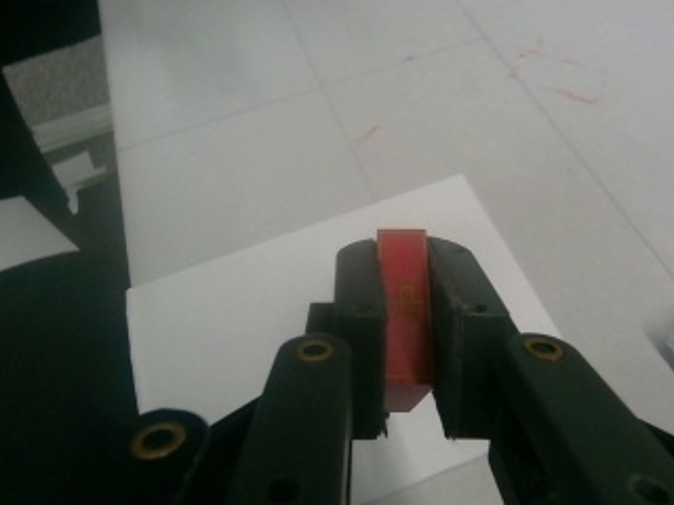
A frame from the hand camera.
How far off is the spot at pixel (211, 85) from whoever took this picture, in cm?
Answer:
It's roughly 24.3 cm from the lens.
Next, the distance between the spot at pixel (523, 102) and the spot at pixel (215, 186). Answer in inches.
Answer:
I get 5.9 in.
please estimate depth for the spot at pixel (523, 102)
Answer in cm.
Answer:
I'd say 21.5 cm.
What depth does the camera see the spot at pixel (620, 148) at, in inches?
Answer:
Approximately 7.7 in.
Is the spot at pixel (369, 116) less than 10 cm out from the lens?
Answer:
No.
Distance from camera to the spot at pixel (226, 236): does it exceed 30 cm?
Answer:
No.
